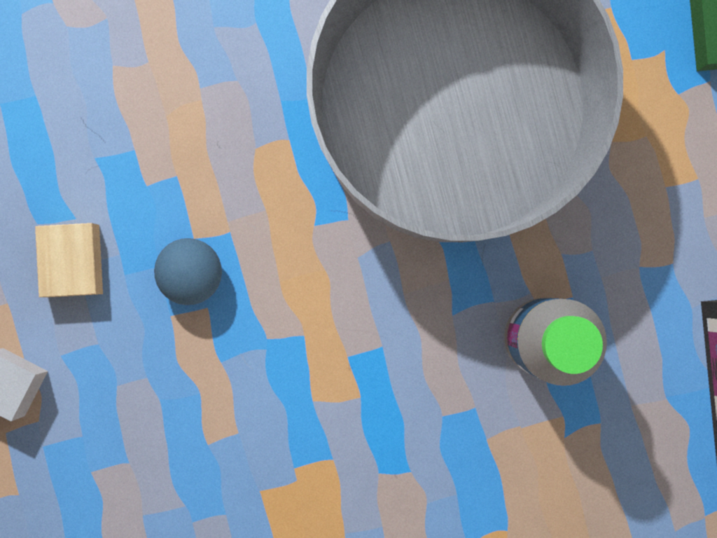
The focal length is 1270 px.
Q: What's the depth of pixel x=489, y=22 in this frame?
a. 77.4 cm
b. 38.0 cm
A: a.
Q: Looking at this photo, is the bottle at x=556, y=340 or pixel x=424, y=3 farther from where the picture was taken?
a. the bottle at x=556, y=340
b. pixel x=424, y=3
A: b.
Q: Checking: how far is the block at x=68, y=260 from my camera right now?
a. 31.6 cm
b. 48.8 cm
c. 75.3 cm
A: c.
Q: What is the distance between the camera and the ball at x=188, y=271?
a. 106.6 cm
b. 50.8 cm
c. 154.4 cm
d. 73.6 cm
A: d.
Q: the depth at pixel x=425, y=217?
a. 165.6 cm
b. 77.2 cm
c. 113.1 cm
A: b.
